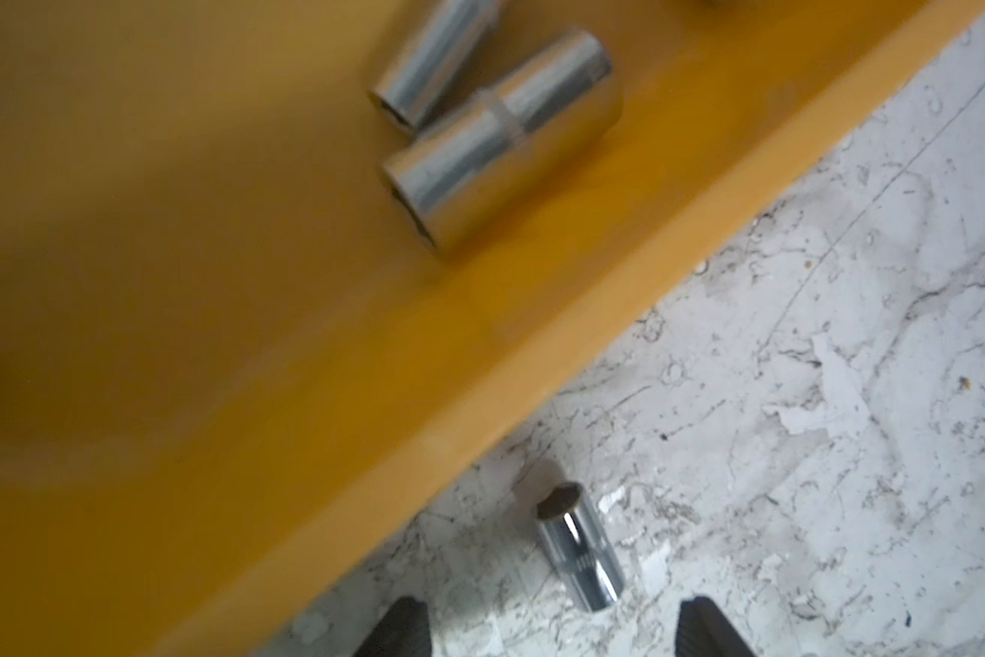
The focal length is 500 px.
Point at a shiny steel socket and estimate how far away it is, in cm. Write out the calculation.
Pixel: (526, 121)
Endpoints: (409, 211), (610, 60)
Apparent span = √((610 - 409)² + (211 - 60)²) = 251 px
Physical span ≈ 4.4 cm
Distance from the camera = focal length × physical span / apparent span = 500 × 4.4 / 251 = 8.8 cm
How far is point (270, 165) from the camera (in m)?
0.091
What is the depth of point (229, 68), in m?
0.087
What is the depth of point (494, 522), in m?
0.113
